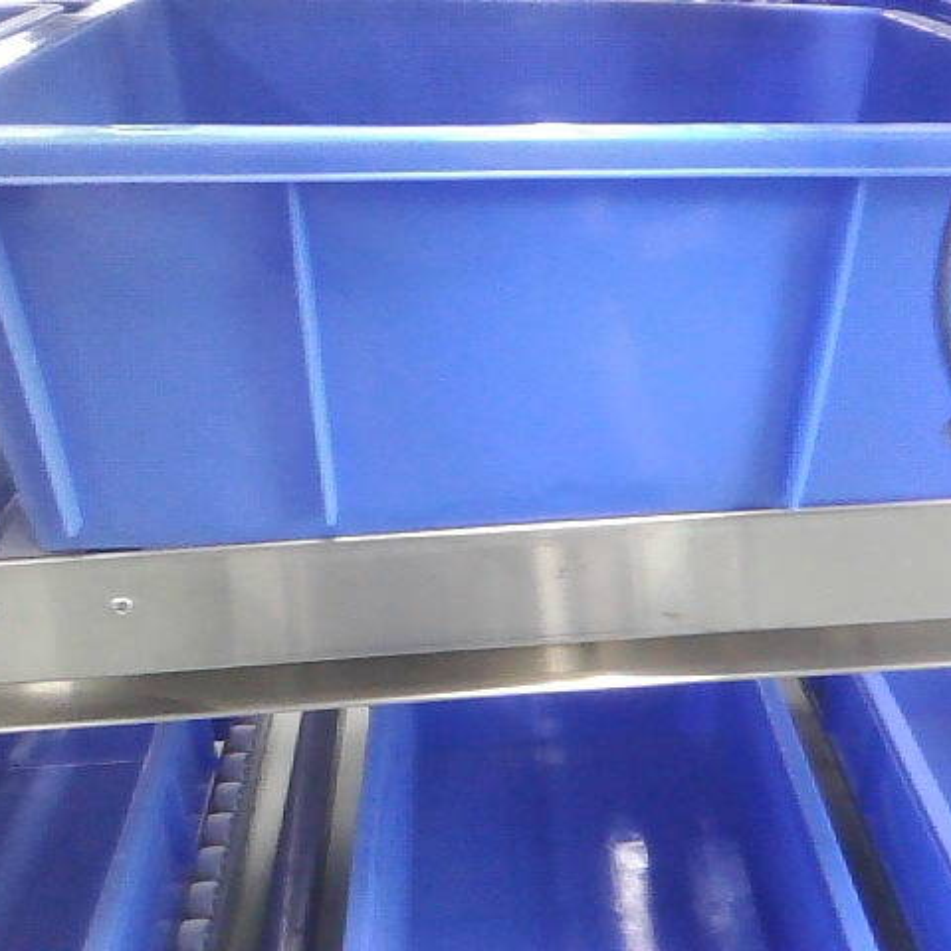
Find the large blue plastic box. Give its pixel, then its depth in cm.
(214, 270), 34.3 cm
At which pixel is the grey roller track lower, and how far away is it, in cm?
(252, 773), 99.5 cm
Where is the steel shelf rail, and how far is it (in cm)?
(375, 617), 42.8 cm
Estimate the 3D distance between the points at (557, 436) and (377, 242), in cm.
10.3
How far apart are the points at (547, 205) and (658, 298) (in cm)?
5.4
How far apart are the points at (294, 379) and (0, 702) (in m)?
0.236
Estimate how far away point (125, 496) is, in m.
0.392
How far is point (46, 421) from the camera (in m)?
0.361
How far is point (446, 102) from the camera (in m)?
0.631
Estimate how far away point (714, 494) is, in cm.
41.2
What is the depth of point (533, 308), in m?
0.356
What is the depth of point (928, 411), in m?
0.402
